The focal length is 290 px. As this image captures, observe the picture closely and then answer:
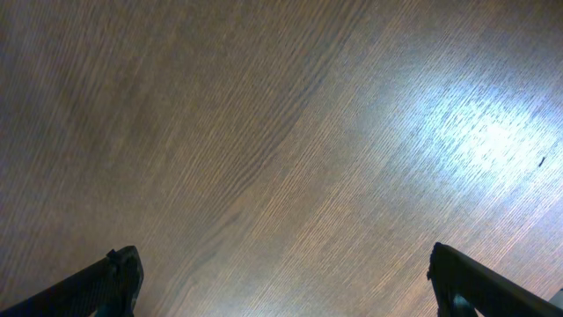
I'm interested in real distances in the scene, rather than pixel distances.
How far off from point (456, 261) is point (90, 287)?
0.099m

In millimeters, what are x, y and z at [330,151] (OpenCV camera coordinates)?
(51, -6, 282)

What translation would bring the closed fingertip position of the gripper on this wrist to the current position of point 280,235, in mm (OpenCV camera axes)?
(2, 49, 212)

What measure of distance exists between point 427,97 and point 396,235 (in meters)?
0.148

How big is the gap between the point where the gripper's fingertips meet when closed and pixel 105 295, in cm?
5.0

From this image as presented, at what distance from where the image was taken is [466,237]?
1.027 feet

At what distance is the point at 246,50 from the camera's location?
0.255 m

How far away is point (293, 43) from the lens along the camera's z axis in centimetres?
25.4

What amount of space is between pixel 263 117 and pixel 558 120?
29.0cm

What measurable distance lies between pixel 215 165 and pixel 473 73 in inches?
10.25

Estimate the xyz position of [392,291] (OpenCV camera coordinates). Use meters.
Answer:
(0.133, 0.157, 0.331)

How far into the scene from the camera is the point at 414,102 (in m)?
0.271

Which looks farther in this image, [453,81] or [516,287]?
[453,81]

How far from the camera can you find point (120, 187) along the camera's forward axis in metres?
0.288

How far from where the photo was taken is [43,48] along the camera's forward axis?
0.824 ft

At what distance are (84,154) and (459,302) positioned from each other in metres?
0.315

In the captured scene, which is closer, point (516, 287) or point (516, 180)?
point (516, 287)

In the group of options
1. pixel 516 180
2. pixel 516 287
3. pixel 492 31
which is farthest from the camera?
pixel 516 180

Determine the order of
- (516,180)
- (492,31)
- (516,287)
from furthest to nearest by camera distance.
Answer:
(516,180) > (492,31) > (516,287)

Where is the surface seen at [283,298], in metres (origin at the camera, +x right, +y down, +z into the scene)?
(0.006, 0.163, 0.330)

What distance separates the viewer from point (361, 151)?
28.3 centimetres

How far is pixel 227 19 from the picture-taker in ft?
0.813

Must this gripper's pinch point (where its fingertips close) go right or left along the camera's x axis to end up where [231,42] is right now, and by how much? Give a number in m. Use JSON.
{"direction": "left", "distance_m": 0.042}

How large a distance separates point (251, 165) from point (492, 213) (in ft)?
0.868

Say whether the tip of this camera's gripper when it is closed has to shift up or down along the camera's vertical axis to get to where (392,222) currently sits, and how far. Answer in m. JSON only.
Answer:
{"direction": "down", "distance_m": 0.035}

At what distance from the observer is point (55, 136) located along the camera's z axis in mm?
272
